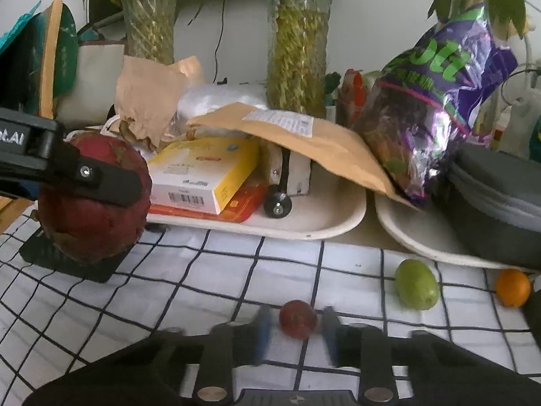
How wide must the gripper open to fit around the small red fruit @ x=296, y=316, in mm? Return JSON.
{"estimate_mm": 22}
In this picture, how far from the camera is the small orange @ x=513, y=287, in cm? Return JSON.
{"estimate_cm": 16.3}
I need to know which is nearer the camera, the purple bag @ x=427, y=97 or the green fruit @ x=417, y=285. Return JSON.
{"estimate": "green fruit"}
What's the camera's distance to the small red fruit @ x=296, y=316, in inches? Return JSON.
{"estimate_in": 6.0}
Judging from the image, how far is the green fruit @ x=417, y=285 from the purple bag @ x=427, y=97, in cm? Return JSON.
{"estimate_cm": 16.0}
